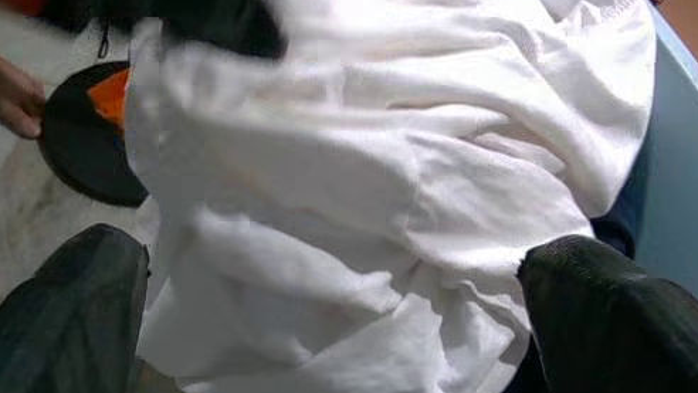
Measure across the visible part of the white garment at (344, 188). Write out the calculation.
Real size ≈ 21.4 cm
Opposite edges: (132, 159), (587, 222)
Apparent size = √((587 - 132)² + (222 - 159)²) = 459 px
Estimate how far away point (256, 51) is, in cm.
23.6
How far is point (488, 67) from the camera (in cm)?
28.2
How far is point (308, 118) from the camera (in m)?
0.231
